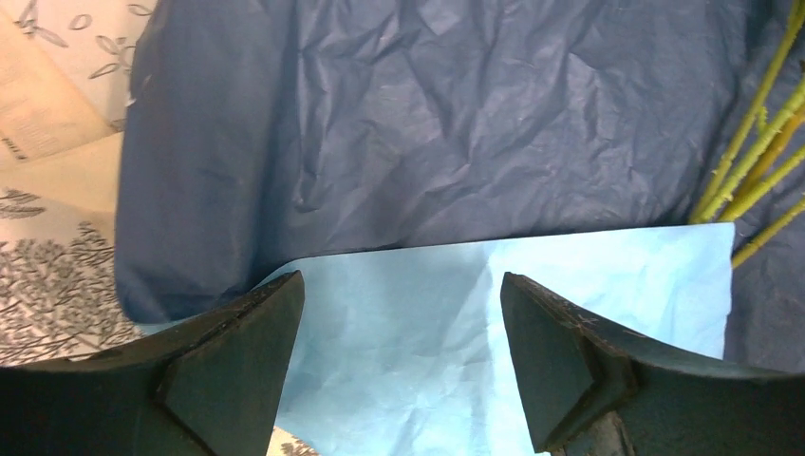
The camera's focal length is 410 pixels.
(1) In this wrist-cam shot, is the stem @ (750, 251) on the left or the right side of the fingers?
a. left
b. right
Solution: b
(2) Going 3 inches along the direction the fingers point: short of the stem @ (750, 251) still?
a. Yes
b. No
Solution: b
